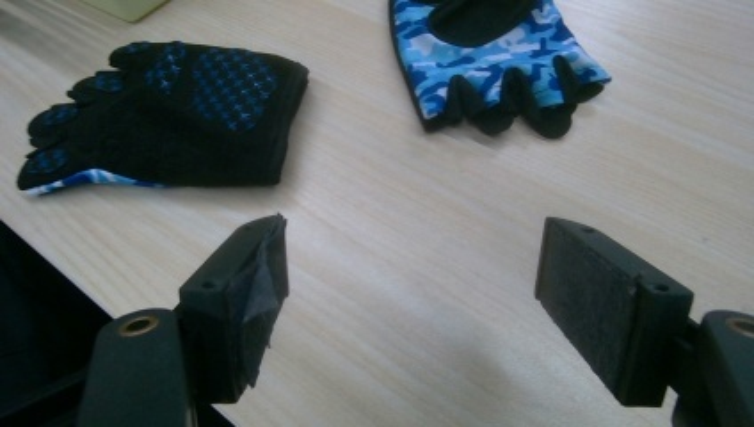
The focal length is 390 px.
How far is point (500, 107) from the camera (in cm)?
16.4
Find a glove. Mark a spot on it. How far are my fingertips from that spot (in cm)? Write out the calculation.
Where the fingertips would meet: pixel (406, 236), depth: about 11.2 cm
Glove: pixel (173, 120), depth: about 16.7 cm
Ahead = object depth - fingertip depth = 16.7 - 11.2 = 5.5 cm
Right of the fingertips: about -9.7 cm
Down from the fingertips: about -4.7 cm
Total distance = sqrt(ahead^2 + right^2 + down^2) = sqrt(5.5^2 + (-9.7)^2 + (-4.7)^2) = 12.1 cm
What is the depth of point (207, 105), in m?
0.169
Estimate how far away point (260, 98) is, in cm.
16.9
